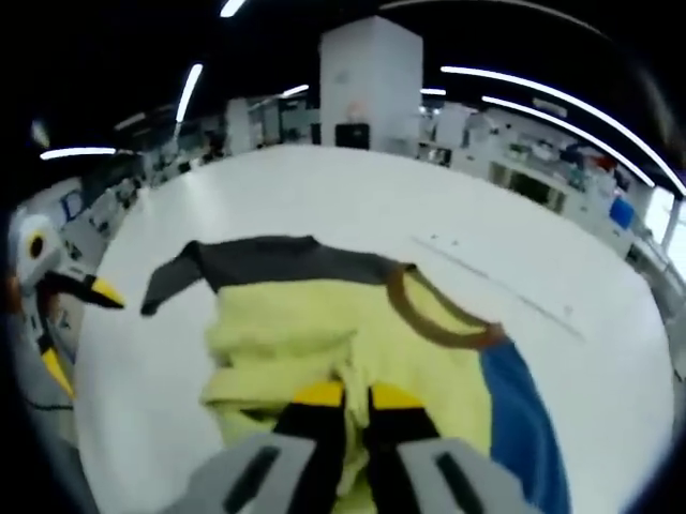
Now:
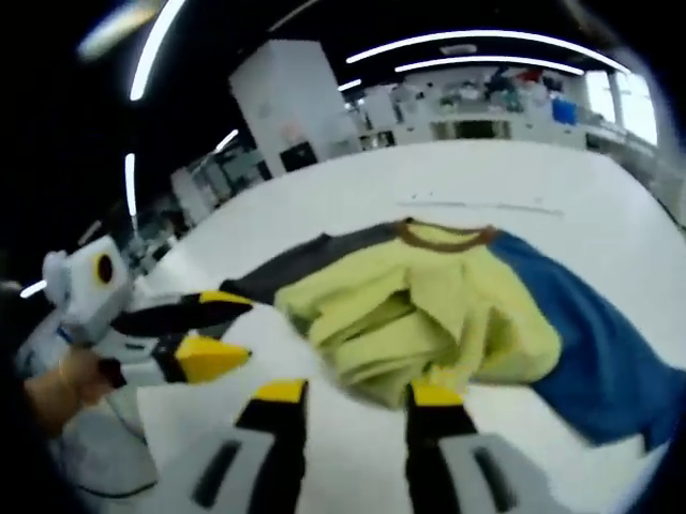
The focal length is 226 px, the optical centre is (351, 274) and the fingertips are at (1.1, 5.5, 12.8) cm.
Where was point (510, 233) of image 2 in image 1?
[516, 347]
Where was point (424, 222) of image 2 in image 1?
[426, 279]
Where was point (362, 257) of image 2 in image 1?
[331, 292]
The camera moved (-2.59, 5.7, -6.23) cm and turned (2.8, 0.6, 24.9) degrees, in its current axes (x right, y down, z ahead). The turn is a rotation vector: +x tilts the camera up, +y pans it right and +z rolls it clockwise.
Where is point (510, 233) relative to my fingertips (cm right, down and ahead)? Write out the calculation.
Same point in image 1: (516, 347)
Lens distortion: too large to triangulate
Depth ≈ 22.7 cm
Right of the camera ≈ 19.9 cm
Down from the camera ≈ -5.1 cm
Offset = (right, down, depth) − fingertips = (19.9, -5.1, 22.7) − (1.1, 5.5, 12.8) = (18.8, -10.6, 9.9) cm
Would the fingertips close on that exact spot? no
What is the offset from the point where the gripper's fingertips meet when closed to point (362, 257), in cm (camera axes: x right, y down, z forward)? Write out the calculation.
Same point in image 1: (331, 292)
Lens distortion: small
Corrected for the turn = (331, 292) rotated by (-2.8, -0.6, -24.9) degrees = (340, 310)
Shift in y = 310 − 257 = 53 px
Pixels from centre = 310 − 274 = 36 px
Depth = (focal length × move down − pixels from centre × move ahead) / shift = (226 × 5.7 − 36 × (-6.23)) / 53 = (1288.2 − (-224.28)) / 53 = 1512.48 / 53 = 28.5 cm
Right of the camera = (x − centre x) × depth / focal length = (362 − 351) × 28.5 / 226 = 1.4 cm
Down from the camera = (y − centre y) × depth / focal length = (257 − 274) × 28.5 / 226 = -2.1 cm
Offset = (right, down, depth) − fingertips = (1.4, -2.1, 28.5) − (1.1, 5.5, 12.8) = (0.3, -7.6, 15.7) cm
Would the fingertips close on that exact spot? no
